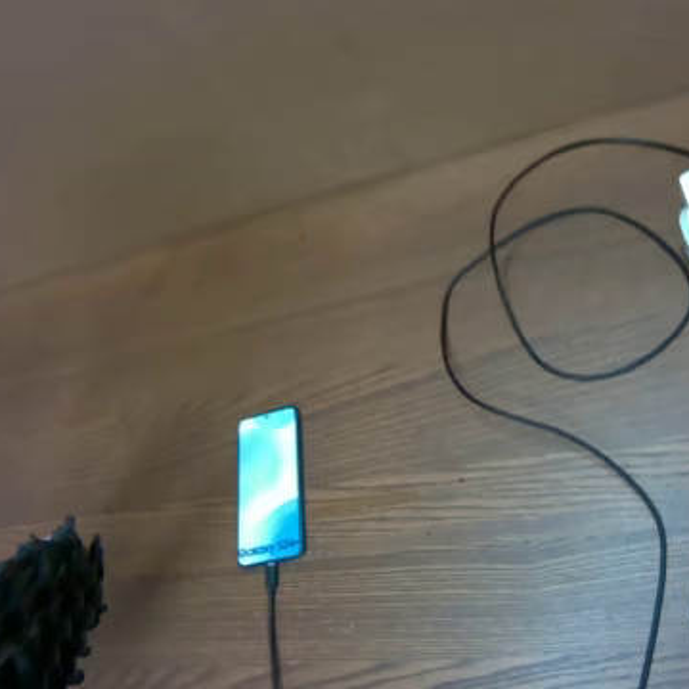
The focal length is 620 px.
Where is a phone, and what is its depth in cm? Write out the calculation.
Pixel: (270, 431)
Edge pixels: (271, 410), (271, 561)
Size in pixels = 561 - 410 = 151 px
Real size: about 15.8 cm
Depth = focal length * real size / size in pixels = 620 * 15.8 / 151 = 64.9 cm
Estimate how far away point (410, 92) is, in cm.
66.8
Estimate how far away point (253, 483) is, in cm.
65.3
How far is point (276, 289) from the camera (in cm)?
76.5
